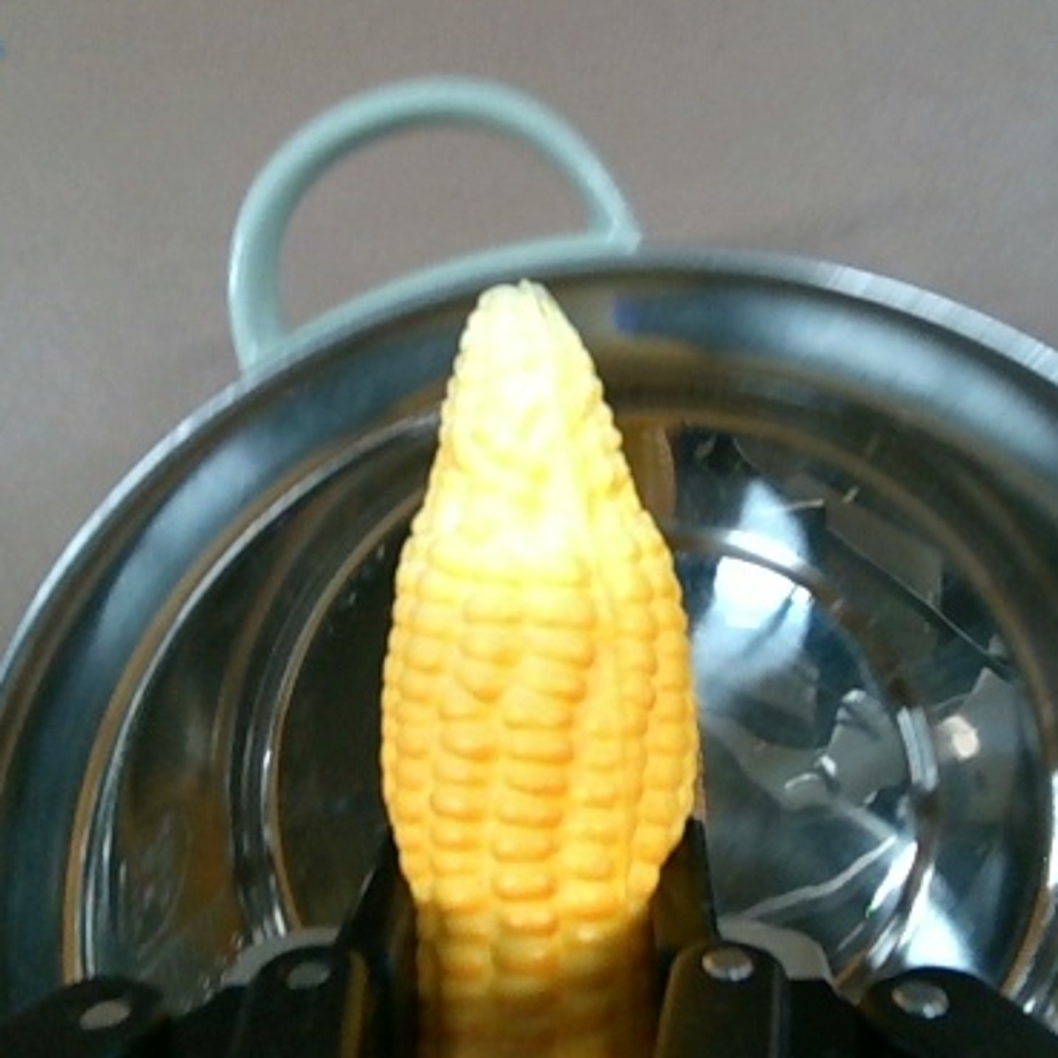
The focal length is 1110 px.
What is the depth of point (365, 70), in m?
0.300
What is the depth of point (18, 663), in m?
0.172
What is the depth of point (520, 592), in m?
0.135
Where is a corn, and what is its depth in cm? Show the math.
Pixel: (540, 706)
Opposite edges: (385, 716), (692, 716)
Size in the image = 692 - 385 = 307 px
Physical size: about 3.9 cm
Distance from the camera = focal length * physical size / size in the image = 1110 * 3.9 / 307 = 14.1 cm
